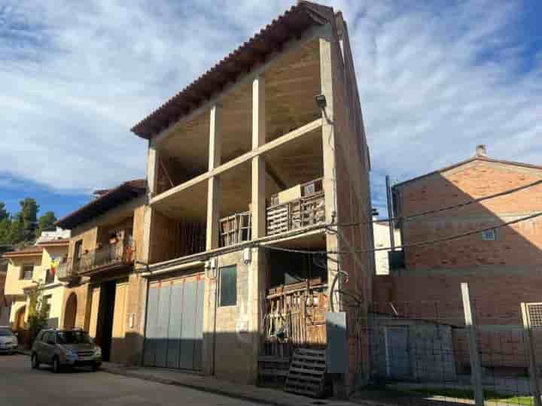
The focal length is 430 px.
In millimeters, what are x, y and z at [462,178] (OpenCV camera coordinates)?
(9699, -1239, 21594)

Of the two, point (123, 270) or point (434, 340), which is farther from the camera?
point (123, 270)

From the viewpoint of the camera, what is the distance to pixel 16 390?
10.8m

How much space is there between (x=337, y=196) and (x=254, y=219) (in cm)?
299

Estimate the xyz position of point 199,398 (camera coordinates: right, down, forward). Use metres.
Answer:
(-1.70, 4.69, 10.20)

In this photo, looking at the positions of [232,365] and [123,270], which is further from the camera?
[123,270]

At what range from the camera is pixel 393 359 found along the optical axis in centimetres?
1620

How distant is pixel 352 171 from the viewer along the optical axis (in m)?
16.4

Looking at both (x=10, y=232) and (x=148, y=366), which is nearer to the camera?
(x=148, y=366)

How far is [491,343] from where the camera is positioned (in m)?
18.9

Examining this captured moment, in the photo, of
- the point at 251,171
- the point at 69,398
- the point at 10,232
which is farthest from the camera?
the point at 10,232

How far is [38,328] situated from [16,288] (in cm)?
861

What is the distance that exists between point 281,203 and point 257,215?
847mm

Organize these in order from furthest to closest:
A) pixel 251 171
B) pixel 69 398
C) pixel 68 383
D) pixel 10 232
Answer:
pixel 10 232
pixel 251 171
pixel 68 383
pixel 69 398

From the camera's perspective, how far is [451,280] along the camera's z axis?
2023cm

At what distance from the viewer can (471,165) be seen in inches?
850

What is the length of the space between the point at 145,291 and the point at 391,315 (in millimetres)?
10234

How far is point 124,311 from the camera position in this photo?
63.1 ft

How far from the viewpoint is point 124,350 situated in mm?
18203

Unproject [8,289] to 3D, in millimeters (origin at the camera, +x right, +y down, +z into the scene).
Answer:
(-20297, 6668, 33000)

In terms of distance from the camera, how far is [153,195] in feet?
62.7

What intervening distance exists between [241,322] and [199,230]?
28.0 ft

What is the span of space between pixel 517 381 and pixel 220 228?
39.8 feet
